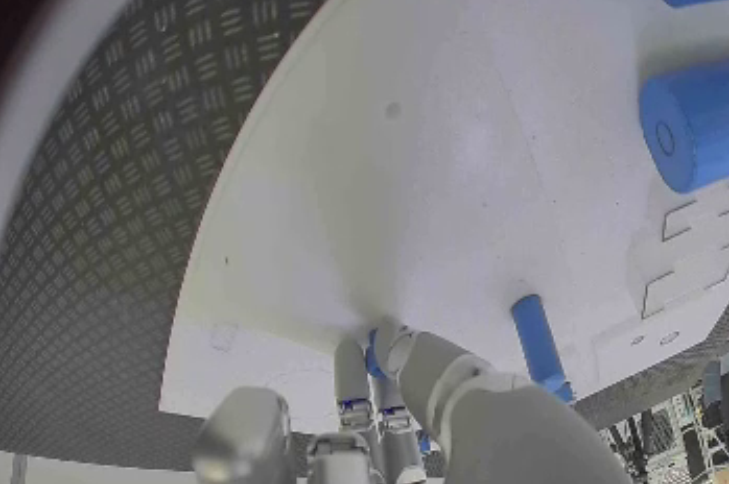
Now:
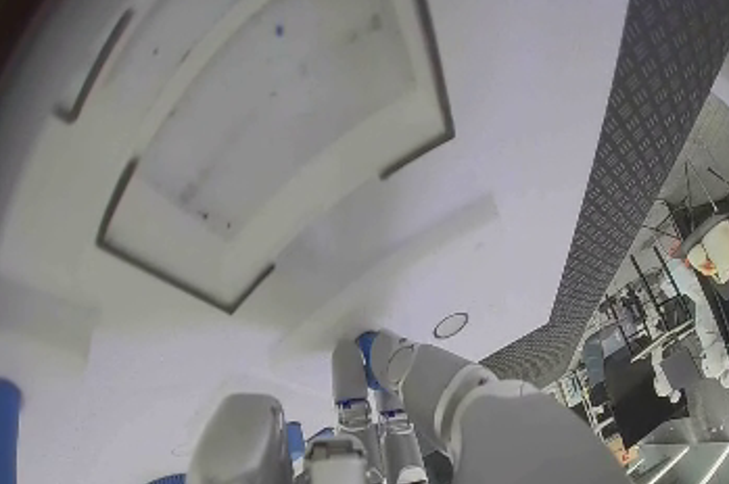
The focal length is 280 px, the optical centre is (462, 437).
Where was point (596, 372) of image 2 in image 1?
[711, 391]
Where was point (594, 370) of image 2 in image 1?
[709, 388]
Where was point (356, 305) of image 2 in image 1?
[642, 319]
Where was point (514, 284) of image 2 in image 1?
[697, 315]
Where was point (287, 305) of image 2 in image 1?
[622, 312]
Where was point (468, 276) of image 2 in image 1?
[683, 310]
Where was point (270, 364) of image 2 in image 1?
[591, 339]
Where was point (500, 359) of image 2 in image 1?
[667, 362]
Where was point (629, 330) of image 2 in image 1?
out of view
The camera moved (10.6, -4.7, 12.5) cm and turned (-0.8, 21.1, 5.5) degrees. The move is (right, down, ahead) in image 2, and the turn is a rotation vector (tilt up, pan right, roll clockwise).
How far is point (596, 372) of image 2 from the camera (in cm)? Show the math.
Same point in image 1: (711, 391)
Lens distortion: too large to triangulate
Estimated depth ≈ 190.2 cm
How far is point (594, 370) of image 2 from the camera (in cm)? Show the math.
Same point in image 1: (709, 388)
Lens distortion: too large to triangulate
Estimated depth ≈ 190.3 cm
